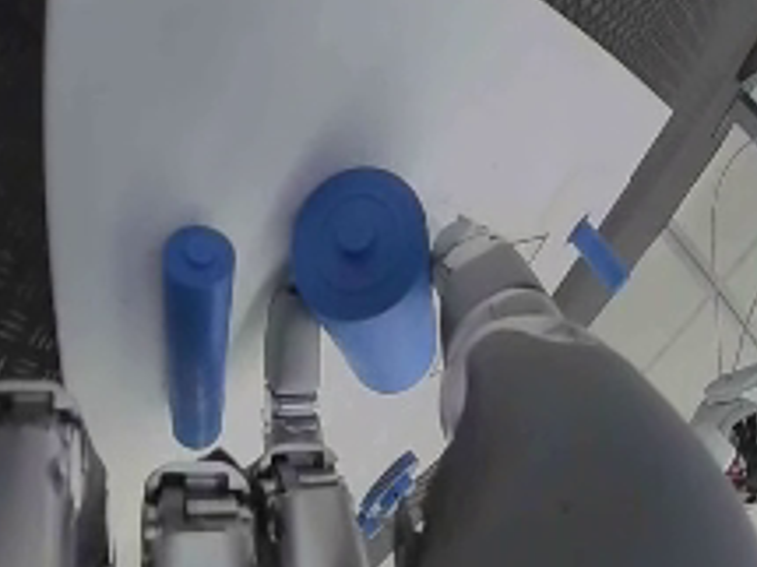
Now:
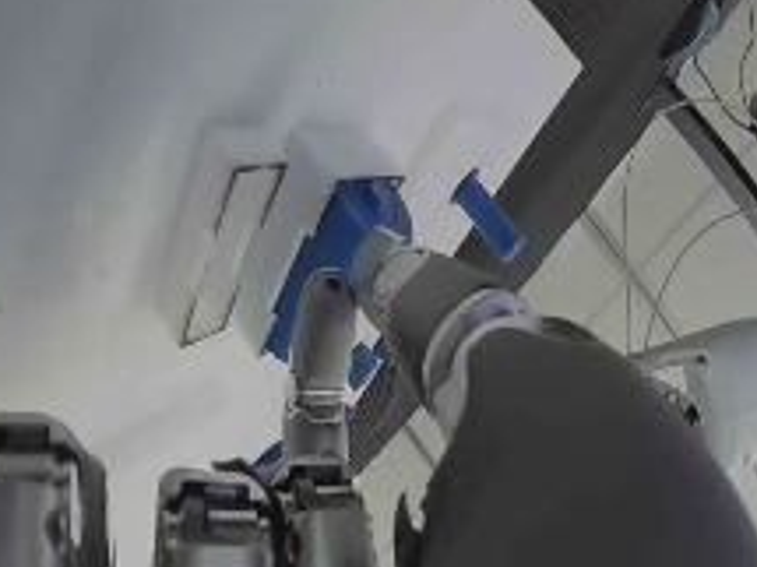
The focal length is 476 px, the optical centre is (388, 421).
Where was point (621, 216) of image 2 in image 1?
[709, 237]
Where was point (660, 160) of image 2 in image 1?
[744, 179]
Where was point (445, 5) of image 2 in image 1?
[574, 91]
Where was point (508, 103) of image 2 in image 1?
[613, 154]
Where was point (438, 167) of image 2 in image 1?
[558, 214]
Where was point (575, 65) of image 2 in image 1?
[664, 110]
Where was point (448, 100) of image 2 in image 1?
[570, 161]
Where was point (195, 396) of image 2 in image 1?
[363, 410]
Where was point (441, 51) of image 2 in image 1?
[569, 125]
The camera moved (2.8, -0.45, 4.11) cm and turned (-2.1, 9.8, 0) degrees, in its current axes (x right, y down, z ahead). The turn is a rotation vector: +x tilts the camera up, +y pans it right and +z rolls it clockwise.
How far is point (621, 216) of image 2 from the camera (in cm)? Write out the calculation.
Match in image 1: (709, 237)
Lens distortion: too large to triangulate
Depth ≈ 123.5 cm
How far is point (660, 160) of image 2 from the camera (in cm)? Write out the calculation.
Match in image 1: (744, 179)
Lens distortion: too large to triangulate
Depth ≈ 112.6 cm
